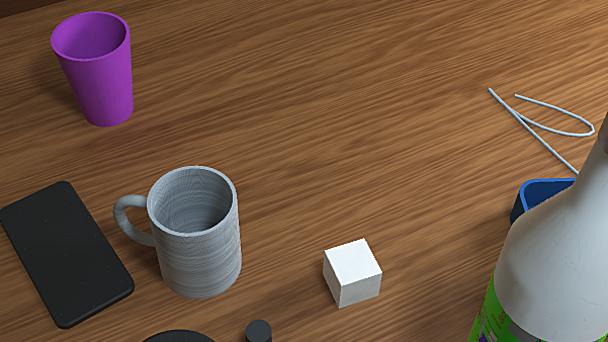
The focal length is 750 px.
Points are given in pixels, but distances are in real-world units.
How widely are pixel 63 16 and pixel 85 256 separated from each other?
34.9 centimetres

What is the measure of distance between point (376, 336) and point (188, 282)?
158mm

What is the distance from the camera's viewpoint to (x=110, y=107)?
2.402 feet

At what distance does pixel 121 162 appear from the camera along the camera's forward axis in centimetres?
72.4

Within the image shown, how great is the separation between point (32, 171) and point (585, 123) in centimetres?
55.1

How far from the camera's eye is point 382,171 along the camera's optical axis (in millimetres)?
723

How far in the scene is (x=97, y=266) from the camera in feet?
2.095

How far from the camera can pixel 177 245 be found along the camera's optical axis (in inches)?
22.52

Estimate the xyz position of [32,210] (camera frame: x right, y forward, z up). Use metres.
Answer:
(-0.244, 0.675, -0.036)

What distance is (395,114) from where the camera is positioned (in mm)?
773

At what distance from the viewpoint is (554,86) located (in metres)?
0.805

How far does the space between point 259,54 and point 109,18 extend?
7.03 inches

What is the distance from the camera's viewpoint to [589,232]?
0.395 meters

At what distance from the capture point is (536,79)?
0.812 m

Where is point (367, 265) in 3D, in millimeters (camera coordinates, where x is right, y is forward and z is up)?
(52, 612, -76)

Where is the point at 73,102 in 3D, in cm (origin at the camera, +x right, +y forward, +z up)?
(-24.0, 77.6, 7.1)
